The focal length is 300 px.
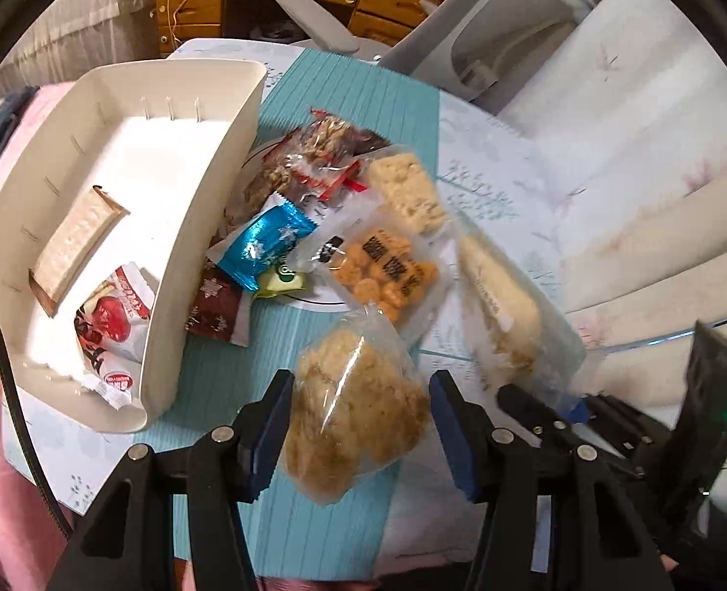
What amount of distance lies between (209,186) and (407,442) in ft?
0.64

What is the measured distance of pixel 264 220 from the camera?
207 millimetres

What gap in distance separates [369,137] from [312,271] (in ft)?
0.54

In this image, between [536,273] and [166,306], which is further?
[536,273]

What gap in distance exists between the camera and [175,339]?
0.564 feet

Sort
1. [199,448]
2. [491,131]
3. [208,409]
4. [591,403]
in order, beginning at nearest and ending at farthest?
1. [199,448]
2. [591,403]
3. [208,409]
4. [491,131]

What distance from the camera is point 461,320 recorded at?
277mm

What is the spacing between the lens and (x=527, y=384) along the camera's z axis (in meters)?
0.17

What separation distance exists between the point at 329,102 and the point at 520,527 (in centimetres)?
39.5

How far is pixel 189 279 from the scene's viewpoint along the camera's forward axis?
0.18 metres

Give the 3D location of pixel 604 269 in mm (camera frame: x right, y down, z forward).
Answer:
(285, -33, 271)

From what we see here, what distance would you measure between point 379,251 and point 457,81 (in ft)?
1.50

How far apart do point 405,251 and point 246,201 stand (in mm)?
137

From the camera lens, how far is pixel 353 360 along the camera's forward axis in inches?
4.20

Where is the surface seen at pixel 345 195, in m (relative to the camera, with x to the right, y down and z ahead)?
(-0.017, -0.096, 0.280)

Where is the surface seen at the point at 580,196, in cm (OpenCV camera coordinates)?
(30.8, -14.3, 32.9)

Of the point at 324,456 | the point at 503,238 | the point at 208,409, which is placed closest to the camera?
the point at 324,456

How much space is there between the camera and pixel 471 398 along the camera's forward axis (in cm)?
25.8

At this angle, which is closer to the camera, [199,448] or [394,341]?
[199,448]

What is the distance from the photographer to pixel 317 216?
26.6 centimetres

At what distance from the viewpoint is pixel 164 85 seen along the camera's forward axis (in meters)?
0.20

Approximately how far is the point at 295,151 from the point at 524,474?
27.7 centimetres

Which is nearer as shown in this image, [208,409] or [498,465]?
[498,465]
